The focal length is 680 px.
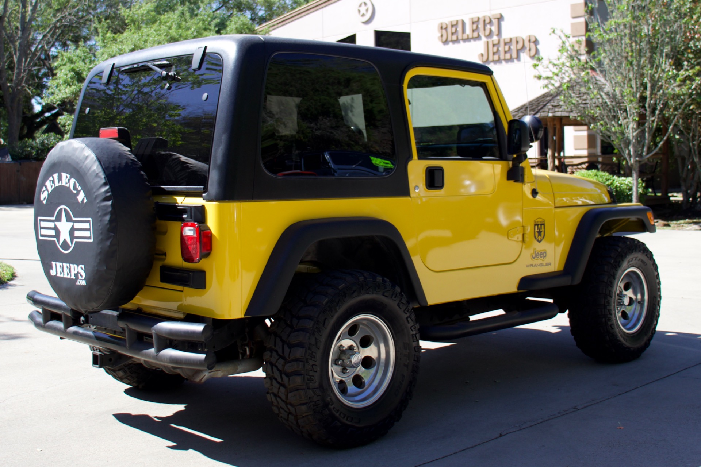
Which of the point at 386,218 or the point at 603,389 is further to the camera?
the point at 603,389

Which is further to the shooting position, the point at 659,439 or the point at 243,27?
the point at 243,27

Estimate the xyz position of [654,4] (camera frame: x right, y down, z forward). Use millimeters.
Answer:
(6639, -5012, 14953)

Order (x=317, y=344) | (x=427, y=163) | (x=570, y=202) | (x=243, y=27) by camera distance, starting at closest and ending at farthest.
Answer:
1. (x=317, y=344)
2. (x=427, y=163)
3. (x=570, y=202)
4. (x=243, y=27)

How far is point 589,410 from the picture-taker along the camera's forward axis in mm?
4457

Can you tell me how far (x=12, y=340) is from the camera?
6.39m

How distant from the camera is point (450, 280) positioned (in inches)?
175

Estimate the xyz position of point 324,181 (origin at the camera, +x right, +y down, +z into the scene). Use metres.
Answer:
(-0.14, -0.29, 3.80)

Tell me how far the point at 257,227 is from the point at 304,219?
31 cm

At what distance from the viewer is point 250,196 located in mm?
3477

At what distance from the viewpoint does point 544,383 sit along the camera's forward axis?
511cm

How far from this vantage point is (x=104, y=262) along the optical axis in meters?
3.43

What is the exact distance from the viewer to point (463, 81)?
475cm

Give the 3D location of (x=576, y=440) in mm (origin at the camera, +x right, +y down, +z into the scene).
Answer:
(1303, 1194, 3951)

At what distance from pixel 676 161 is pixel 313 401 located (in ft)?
83.0

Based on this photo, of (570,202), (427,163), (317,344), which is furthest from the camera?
(570,202)

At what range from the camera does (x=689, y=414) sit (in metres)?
4.34

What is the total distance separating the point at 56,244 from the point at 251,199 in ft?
3.83

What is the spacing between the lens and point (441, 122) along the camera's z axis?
4.54m

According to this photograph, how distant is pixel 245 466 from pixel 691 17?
50.2 ft

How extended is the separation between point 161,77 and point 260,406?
88.6 inches

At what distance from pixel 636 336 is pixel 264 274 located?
3.54 m

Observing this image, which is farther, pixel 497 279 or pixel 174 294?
pixel 497 279
